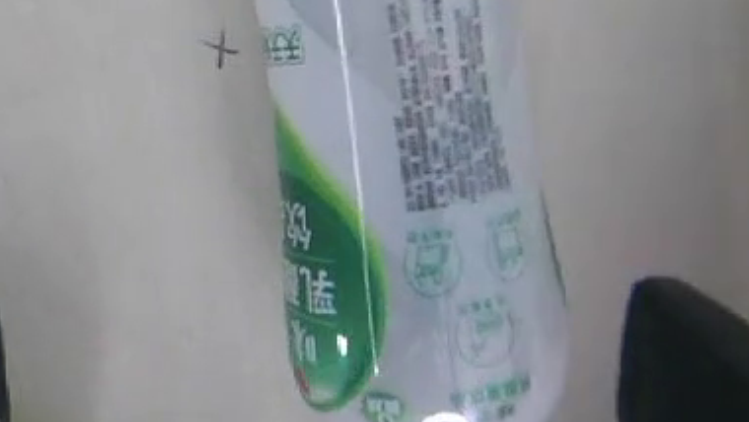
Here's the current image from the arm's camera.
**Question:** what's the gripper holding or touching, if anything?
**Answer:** nothing that I can see

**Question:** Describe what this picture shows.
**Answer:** A wrist-camera view of a shiny white and green drink bottle with Chinese text, upside down in the frame on a pale surface with a small dark cross mark near it.

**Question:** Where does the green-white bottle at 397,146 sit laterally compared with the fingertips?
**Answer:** 17 mm right

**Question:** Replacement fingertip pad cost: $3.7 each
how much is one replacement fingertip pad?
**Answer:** $3.7

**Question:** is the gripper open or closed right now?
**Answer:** It looks open, with dark finger parts at the left and right edges and a wide gap between them.

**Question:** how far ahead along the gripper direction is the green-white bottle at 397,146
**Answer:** about 70 mm

